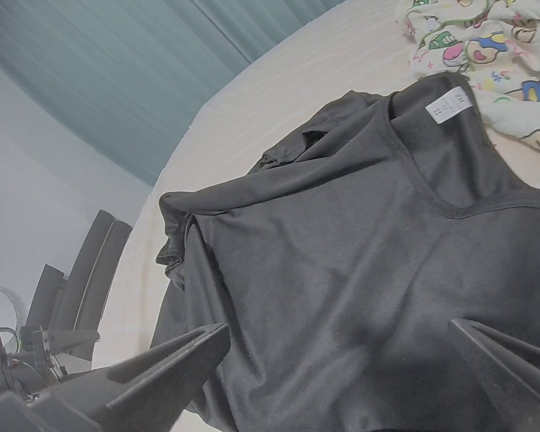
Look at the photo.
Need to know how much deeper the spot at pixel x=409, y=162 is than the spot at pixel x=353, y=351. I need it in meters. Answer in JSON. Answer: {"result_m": 0.037}
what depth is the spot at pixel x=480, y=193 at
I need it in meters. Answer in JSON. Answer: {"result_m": 0.121}
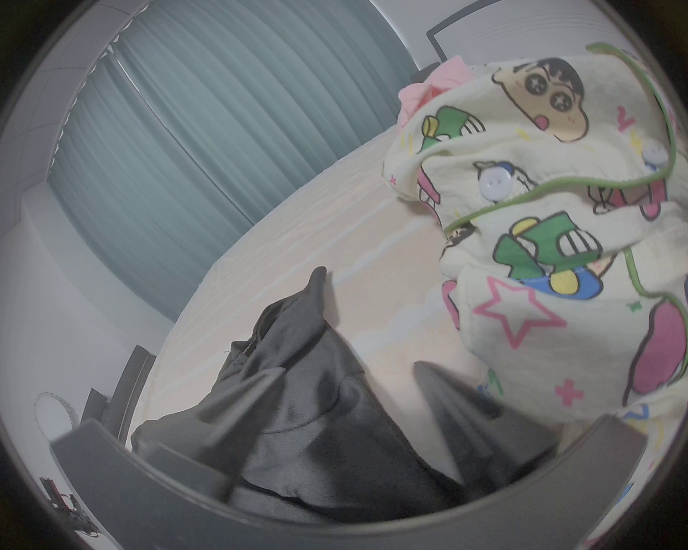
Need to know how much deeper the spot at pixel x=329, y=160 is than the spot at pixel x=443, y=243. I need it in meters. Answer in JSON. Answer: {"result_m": 1.056}
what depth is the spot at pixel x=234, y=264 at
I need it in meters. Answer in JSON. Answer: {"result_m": 0.548}
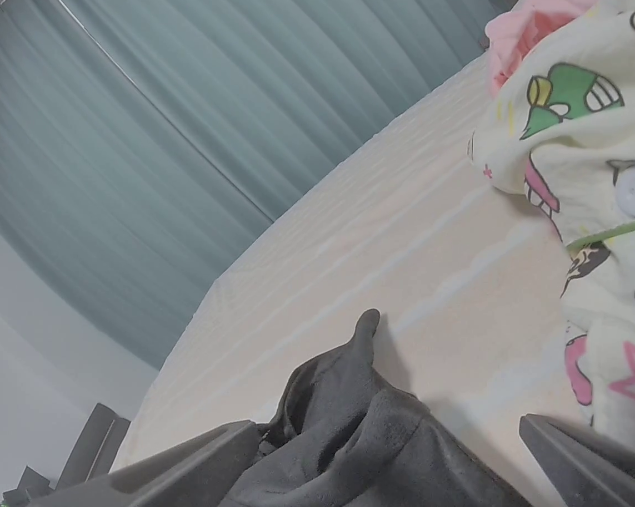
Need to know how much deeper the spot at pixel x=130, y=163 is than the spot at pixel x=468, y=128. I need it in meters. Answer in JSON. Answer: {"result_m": 1.089}
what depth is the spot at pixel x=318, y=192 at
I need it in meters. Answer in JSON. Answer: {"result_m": 0.877}
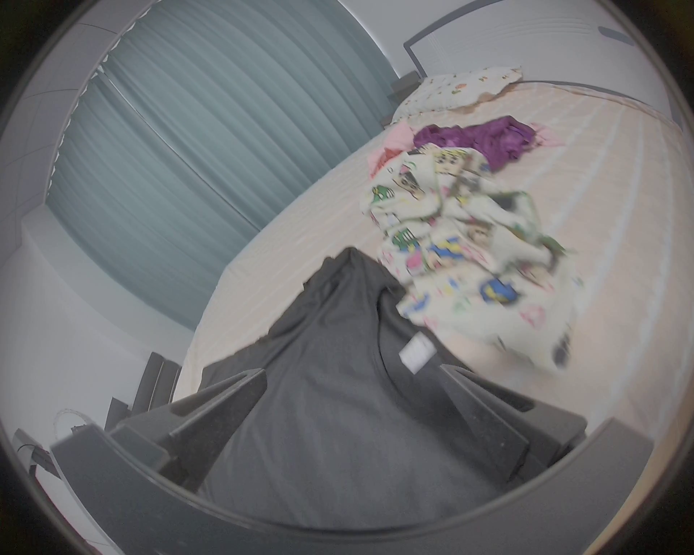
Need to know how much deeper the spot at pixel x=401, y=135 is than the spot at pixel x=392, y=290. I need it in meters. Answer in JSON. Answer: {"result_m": 0.090}
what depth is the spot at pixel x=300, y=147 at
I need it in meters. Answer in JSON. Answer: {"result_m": 1.209}
